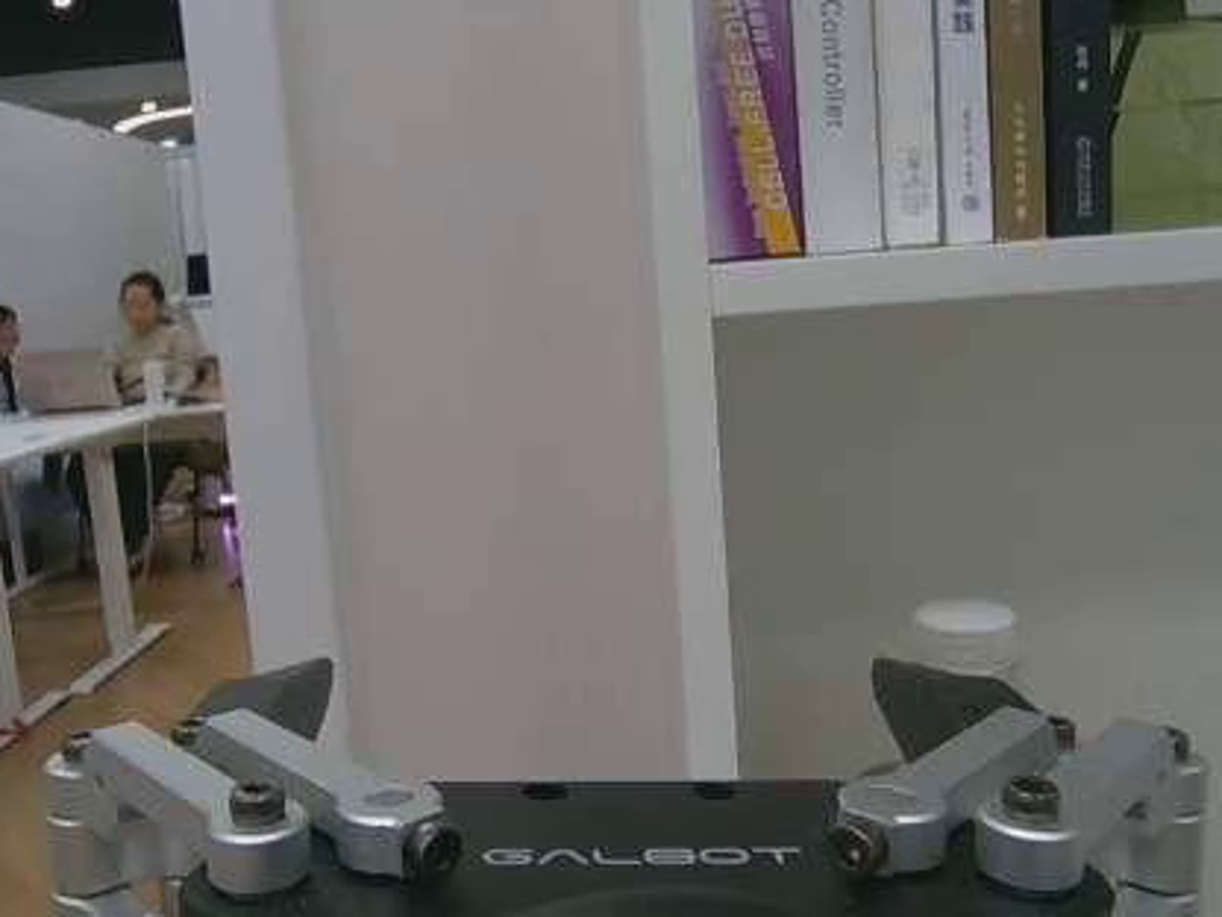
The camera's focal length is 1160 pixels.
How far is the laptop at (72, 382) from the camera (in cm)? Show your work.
Real size: about 33.0 cm
Opposite edges: (16, 382), (113, 382)
Size in pixels = 113 - 16 = 97 px
Distance from the camera = focal length * real size / size in pixels = 1160 * 33.0 / 97 = 394.6 cm
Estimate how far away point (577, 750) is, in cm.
69.4
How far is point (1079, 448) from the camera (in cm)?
64.3
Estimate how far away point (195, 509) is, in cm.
461.0
